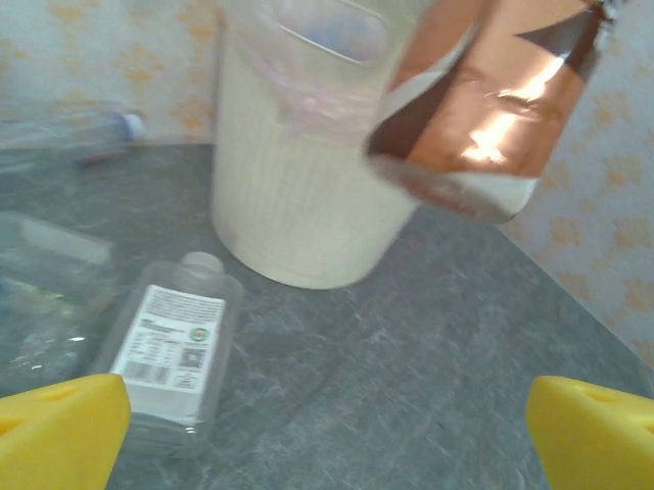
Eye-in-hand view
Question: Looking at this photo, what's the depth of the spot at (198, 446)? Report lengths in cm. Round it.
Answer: Around 29 centimeters.

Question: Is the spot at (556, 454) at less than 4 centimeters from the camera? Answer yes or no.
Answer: No.

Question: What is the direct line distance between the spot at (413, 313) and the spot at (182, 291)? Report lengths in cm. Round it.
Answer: Somewhere around 26 centimeters.

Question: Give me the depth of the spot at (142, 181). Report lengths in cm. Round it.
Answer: Somewhere near 48 centimeters.

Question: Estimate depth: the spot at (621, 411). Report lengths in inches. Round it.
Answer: I'd say 3 inches.

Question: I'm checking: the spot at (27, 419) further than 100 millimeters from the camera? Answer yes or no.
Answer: No.

